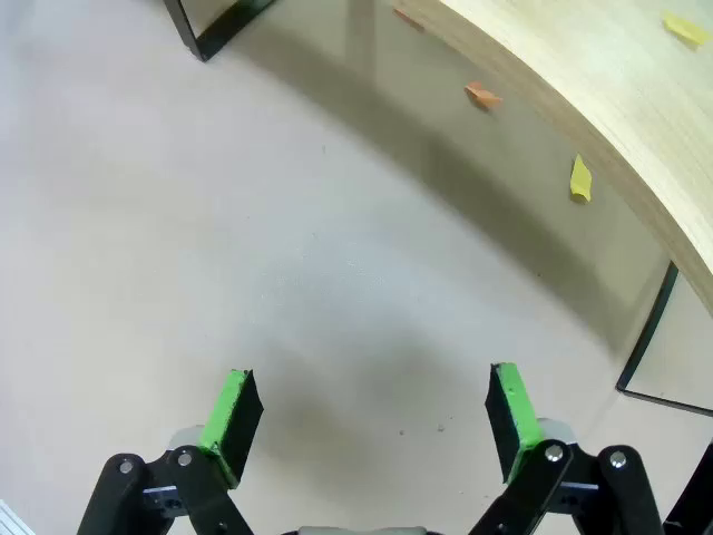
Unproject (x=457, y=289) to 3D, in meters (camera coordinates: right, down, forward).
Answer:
(0.063, 0.009, 0.249)

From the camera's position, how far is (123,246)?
0.23 meters

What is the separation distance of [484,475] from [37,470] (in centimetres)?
33.3

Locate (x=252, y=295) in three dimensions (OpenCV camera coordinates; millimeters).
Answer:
(-63, 13, 236)

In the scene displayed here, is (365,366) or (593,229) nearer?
(365,366)

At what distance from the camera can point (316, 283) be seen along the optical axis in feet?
0.79

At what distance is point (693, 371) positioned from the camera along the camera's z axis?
26.4 cm

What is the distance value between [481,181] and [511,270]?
6.3 cm

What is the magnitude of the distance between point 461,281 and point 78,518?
33.4cm

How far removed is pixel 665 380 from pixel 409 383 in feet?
0.75

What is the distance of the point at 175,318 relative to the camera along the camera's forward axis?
23.0 centimetres

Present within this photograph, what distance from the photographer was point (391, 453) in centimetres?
23.8

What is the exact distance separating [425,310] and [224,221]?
0.14m

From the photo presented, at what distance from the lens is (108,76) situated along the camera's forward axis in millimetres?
234

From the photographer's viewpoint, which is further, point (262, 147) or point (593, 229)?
point (593, 229)

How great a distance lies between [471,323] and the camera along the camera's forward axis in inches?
9.78

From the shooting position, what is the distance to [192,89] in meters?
0.24

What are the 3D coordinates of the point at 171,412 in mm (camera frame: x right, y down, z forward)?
(-118, 88, 226)

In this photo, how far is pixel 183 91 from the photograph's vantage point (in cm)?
23.9

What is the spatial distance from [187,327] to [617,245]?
31.2 centimetres
